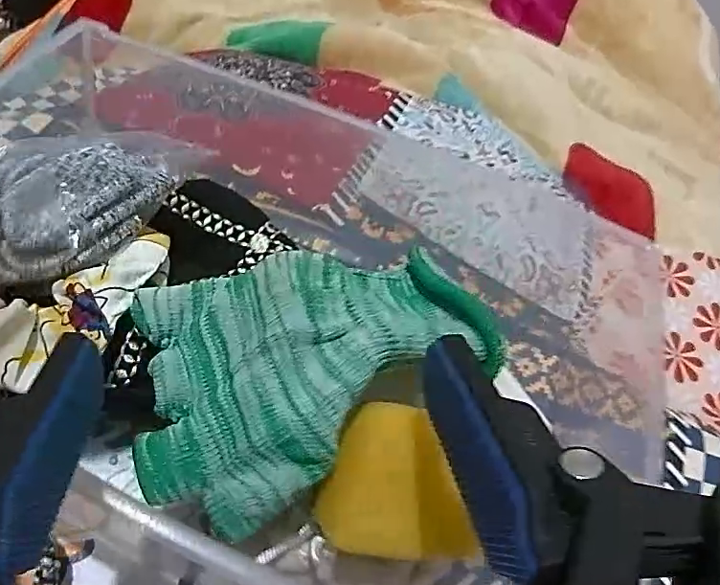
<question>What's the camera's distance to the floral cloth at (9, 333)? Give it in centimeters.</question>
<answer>Approximately 14.7 centimeters.</answer>
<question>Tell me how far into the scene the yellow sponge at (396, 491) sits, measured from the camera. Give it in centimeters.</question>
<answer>Approximately 13.4 centimeters.</answer>
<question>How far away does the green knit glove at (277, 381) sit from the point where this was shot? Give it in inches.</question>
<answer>Approximately 5.7 inches.</answer>
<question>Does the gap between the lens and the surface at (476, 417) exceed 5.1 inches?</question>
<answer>No.</answer>
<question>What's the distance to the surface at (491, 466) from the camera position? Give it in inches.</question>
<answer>Approximately 3.5 inches.</answer>
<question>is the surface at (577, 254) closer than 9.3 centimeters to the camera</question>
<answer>No.</answer>
